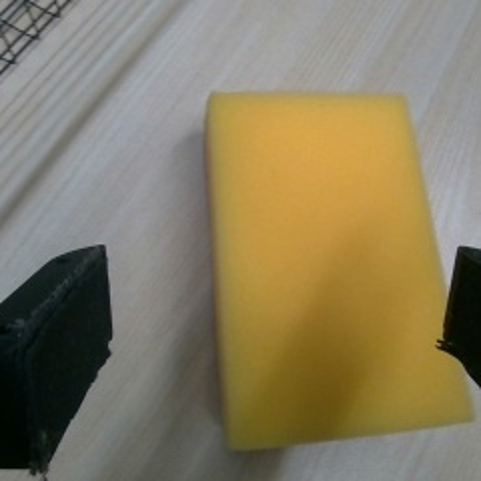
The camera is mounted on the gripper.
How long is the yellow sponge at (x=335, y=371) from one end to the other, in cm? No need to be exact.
The maximum extent of the yellow sponge at (x=335, y=371) is roughly 11 cm.
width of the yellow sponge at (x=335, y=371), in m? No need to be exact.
A gripper closing on the yellow sponge at (x=335, y=371) needs an opening of about 0.07 m.
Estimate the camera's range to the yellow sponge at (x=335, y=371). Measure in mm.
The yellow sponge at (x=335, y=371) is at a depth of 123 mm.
